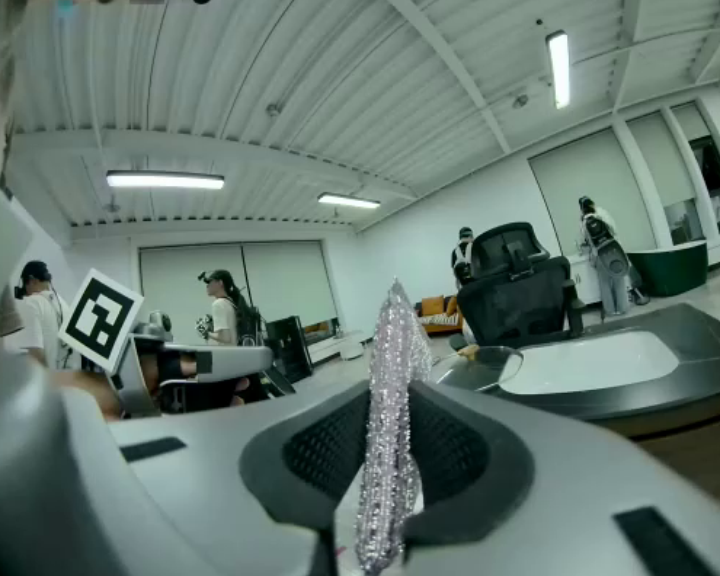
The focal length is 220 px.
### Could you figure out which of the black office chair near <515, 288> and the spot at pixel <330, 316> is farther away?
the spot at pixel <330, 316>

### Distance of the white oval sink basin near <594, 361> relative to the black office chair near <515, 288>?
roughly 430 mm

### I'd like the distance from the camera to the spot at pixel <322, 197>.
roughly 2869 mm

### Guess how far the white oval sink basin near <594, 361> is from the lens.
roughly 356 mm

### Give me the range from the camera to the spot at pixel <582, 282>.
roughly 2016 mm

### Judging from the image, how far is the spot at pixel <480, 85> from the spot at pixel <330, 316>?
roughly 4616 mm

